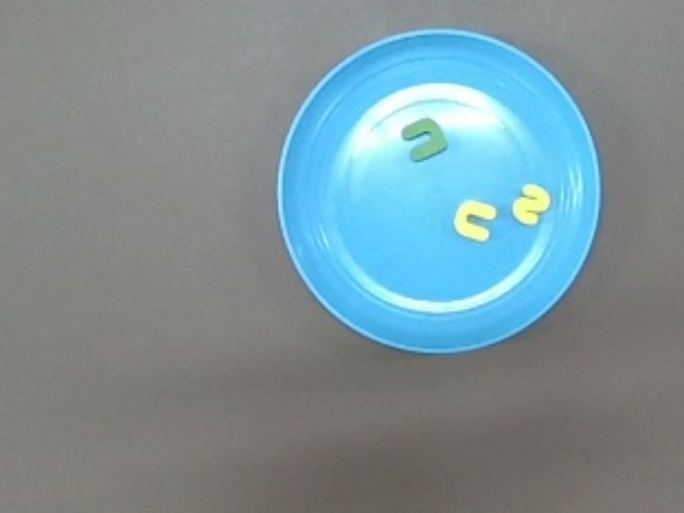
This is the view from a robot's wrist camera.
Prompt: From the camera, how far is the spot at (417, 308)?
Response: Maybe 541 millimetres.

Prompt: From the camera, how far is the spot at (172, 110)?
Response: Maybe 552 millimetres.

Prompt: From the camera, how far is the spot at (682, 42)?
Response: Maybe 520 millimetres.

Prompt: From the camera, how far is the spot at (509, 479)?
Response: Maybe 558 millimetres.

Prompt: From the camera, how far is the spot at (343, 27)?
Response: Maybe 537 millimetres.

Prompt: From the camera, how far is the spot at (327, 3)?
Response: Maybe 537 millimetres.

